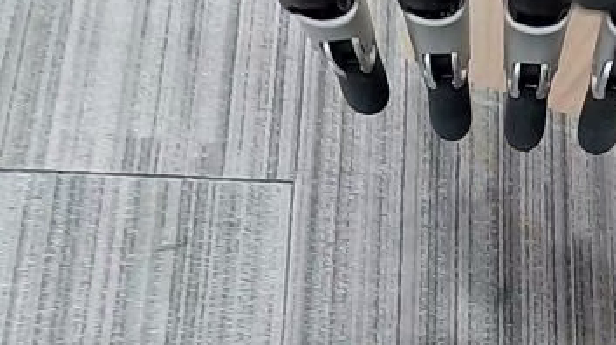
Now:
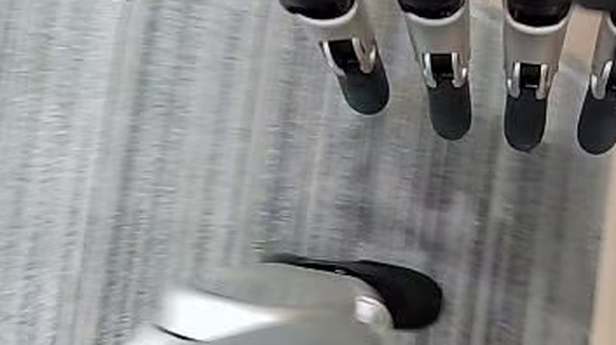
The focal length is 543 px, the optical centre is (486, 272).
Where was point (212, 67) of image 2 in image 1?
[364, 225]
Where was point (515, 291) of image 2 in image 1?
out of view
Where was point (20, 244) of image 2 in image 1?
out of view
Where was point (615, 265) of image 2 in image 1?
out of view
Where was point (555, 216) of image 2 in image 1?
out of view
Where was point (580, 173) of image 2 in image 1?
out of view
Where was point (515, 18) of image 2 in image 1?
on the gripper
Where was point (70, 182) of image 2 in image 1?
out of view
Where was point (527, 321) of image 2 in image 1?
out of view
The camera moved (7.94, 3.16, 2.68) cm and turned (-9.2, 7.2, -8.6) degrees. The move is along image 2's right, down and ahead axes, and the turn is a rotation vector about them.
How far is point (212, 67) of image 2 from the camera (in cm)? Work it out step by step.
Same point in image 1: (364, 225)
Lens distortion: small
With the camera's turn undone = (364, 225) rotated by (9.2, -7.2, 8.6) degrees = (301, 107)
Shift in x = 301 - 212 = 89 px
Pixels from centre = 301 - 486 = -185 px
Depth = (focal length * move right - pixels from centre * move ahead) / shift = (543 * 7.94 - (-185) * 2.68) / 89 = (4311.42 - (-495.8)) / 89 = 4807.22 / 89 = 54.0 cm
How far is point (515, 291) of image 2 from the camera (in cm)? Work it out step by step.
Same point in image 1: out of view, so can't triangulate
Depth ~ 63.0 cm
